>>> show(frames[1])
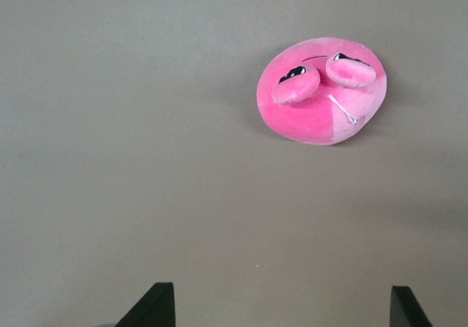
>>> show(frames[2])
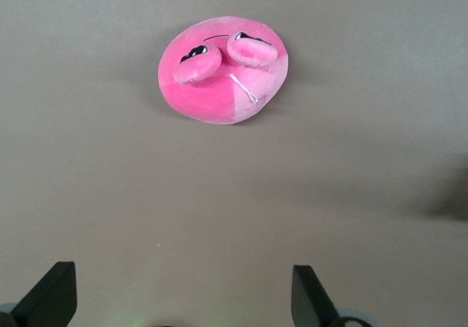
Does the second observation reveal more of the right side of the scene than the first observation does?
Yes

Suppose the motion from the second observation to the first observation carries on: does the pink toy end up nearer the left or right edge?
Right

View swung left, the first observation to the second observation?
No

